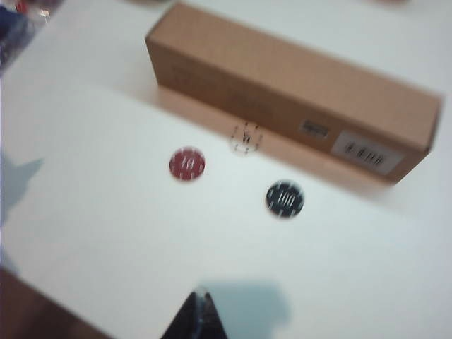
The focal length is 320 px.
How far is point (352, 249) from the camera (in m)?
0.31
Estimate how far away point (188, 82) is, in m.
0.35
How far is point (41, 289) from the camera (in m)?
0.30
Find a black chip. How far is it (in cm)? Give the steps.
Location: (286, 198)
Opposite edges: (271, 186), (298, 213)
Size in the image = √((298 - 271)² + (213 - 186)²) = 38 px
Real size ≈ 3.9 cm
Distance = focal length · real size / size in the image = 320 · 3.9 / 38 = 32.8 cm
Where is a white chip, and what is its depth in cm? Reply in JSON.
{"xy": [245, 138], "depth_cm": 35.8}
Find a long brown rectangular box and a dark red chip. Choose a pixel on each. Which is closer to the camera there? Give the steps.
Long brown rectangular box: pixel (296, 89), depth ≈ 30.0 cm
Dark red chip: pixel (187, 164), depth ≈ 34.6 cm
Comparison: 30.0 < 34.6
Closer to the camera: long brown rectangular box
